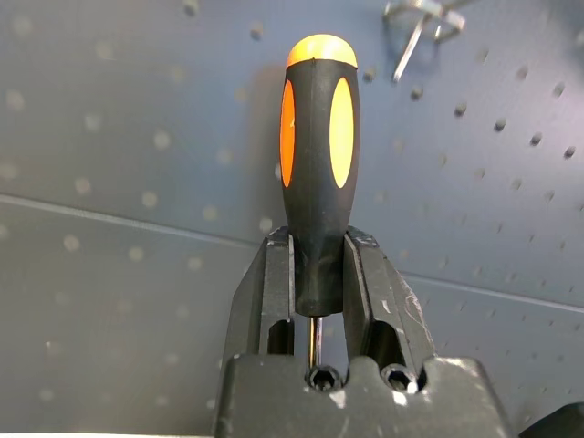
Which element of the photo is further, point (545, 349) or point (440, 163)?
point (545, 349)

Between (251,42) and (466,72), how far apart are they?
99mm

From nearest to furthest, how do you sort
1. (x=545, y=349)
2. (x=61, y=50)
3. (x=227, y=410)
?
(x=227, y=410) < (x=61, y=50) < (x=545, y=349)

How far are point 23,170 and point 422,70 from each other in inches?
6.53

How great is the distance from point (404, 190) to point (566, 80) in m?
0.100

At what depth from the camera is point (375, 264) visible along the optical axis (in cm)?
10.0

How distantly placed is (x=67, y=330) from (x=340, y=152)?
13.4 cm

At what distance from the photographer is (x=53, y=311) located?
146 millimetres

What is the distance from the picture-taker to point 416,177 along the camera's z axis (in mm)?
172

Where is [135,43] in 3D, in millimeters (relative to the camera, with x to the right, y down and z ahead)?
(-56, -64, 129)

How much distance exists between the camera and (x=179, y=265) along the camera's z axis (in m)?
0.154

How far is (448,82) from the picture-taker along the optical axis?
0.534 feet

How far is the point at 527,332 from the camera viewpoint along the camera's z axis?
0.730ft

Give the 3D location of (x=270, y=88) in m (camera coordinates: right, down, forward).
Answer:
(-0.008, -0.053, 0.145)

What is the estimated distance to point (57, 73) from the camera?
125 mm

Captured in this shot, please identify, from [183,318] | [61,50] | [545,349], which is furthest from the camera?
[545,349]

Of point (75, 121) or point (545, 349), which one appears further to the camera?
point (545, 349)

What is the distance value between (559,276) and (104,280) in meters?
0.250

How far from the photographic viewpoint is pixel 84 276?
0.145 meters

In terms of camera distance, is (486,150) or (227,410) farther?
(486,150)

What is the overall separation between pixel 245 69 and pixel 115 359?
136mm

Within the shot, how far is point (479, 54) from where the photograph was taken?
0.163 meters

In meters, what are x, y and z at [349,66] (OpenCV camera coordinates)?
(0.018, -0.047, 0.110)
